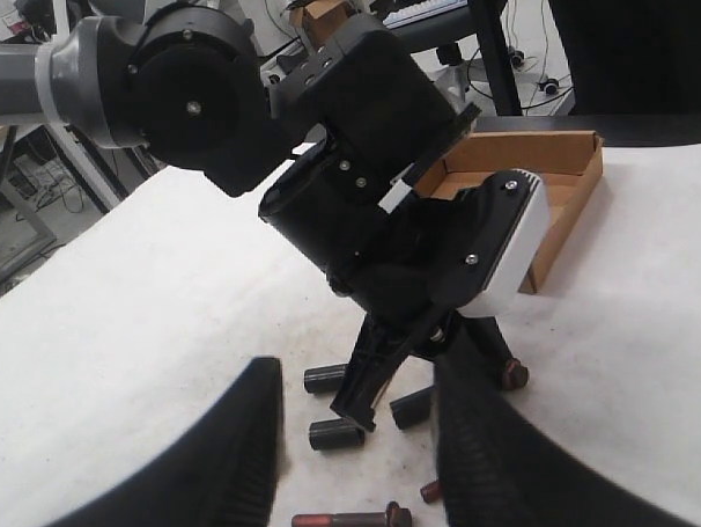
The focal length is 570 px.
range to point x=243, y=272: 23.0 in
depth of point x=281, y=50: 141.4 in
far object point x=218, y=458 vs point x=93, y=8: Point x=93, y=8
